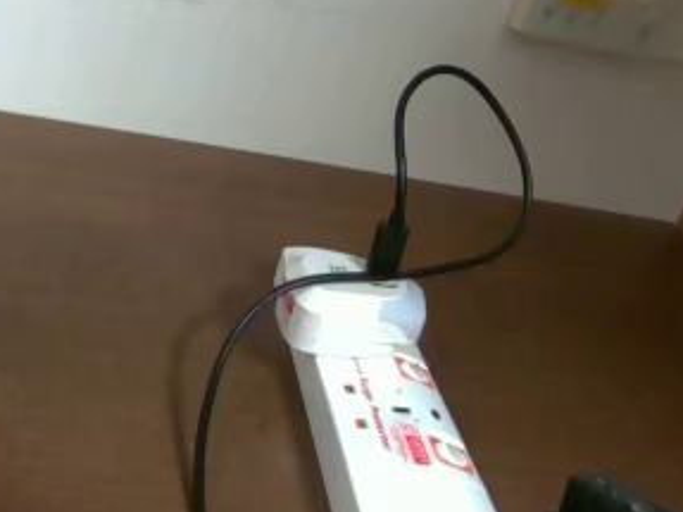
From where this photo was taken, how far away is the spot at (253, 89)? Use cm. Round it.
I'd estimate 62 cm.
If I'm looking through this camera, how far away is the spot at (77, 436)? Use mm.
320 mm, roughly.
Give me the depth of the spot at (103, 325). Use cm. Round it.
Estimated at 39 cm.
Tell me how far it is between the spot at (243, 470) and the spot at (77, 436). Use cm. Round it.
That's roughly 7 cm.
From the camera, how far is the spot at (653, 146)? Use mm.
Estimated at 746 mm.
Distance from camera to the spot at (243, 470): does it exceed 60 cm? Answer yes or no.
No
